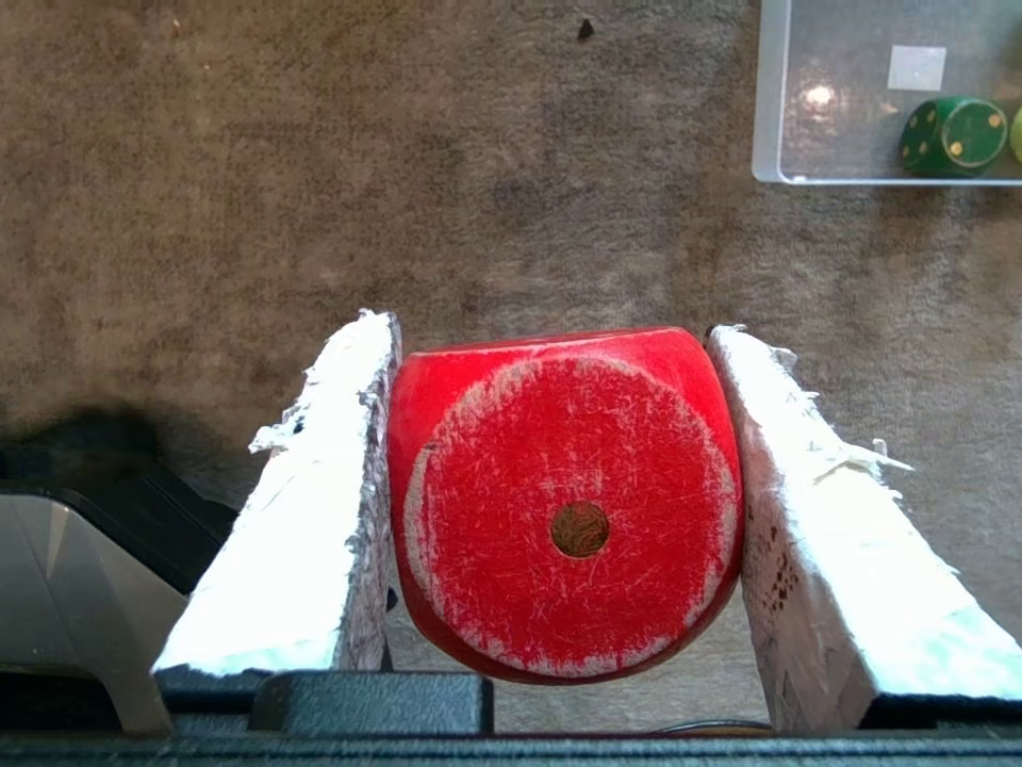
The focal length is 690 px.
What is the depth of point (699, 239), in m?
0.535
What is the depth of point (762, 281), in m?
0.541
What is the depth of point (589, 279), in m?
0.543
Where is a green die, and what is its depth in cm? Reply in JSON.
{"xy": [951, 145], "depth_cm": 47.1}
